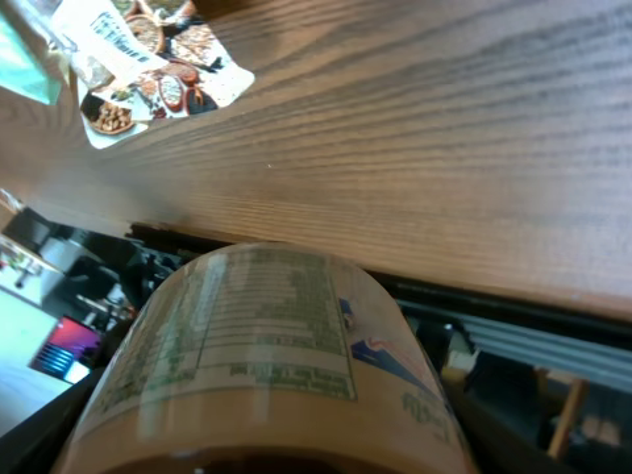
Estimate the camera's range to point (44, 140). [centimeters]
40.7
Between point (44, 140) and point (593, 271), what's the distance, in centimeters?
46.6
Straight-line distance, point (161, 270) to point (216, 121), in centimeters?
25.9
What's the range from the camera to point (161, 270), in centimeters?
45.4
